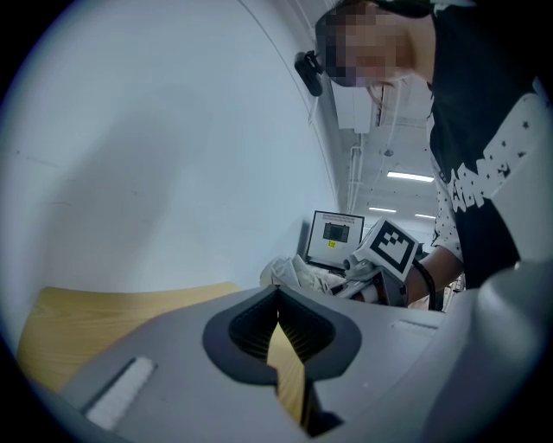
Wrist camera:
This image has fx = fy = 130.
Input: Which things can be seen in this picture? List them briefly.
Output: A person, gripper jaws, a patterned marker, a wooden surface, a white wall, ceiling lights
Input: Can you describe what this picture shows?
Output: A fisheye view past black gripper jaws shows a wooden surface against a white wall, with a person in a black and white top leaning in beside a device bearing a black and white marker.
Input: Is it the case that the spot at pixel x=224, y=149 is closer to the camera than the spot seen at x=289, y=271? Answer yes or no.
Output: no
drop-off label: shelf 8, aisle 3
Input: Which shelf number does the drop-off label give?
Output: The drop-off label gives shelf 8.
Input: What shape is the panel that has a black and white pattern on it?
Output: Square
